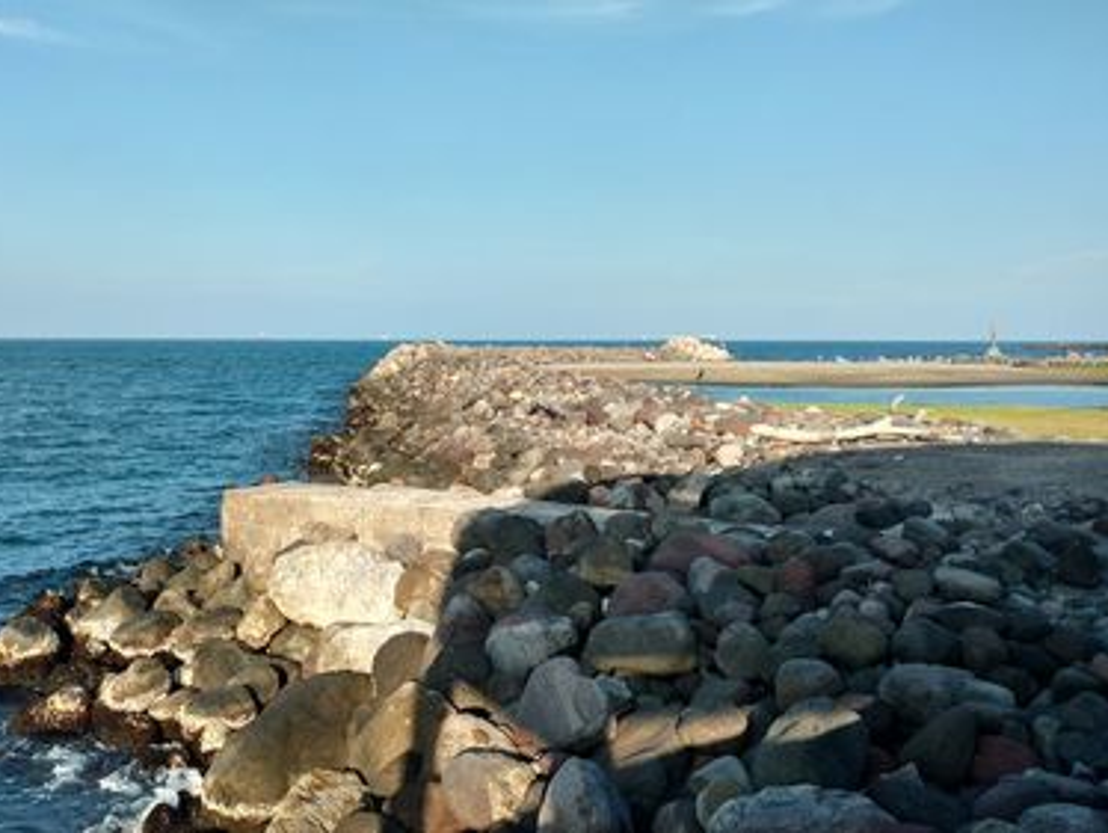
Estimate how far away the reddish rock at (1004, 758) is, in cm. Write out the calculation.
Opposite edges: (974, 759), (1037, 759)
True size: about 33.5 cm
Size in the image = 1037 - 974 = 63 px
Focal length: about 1160 px
Distance from the camera = focal length * true size / size in the image = 1160 * 33.5 / 63 = 616.8 cm
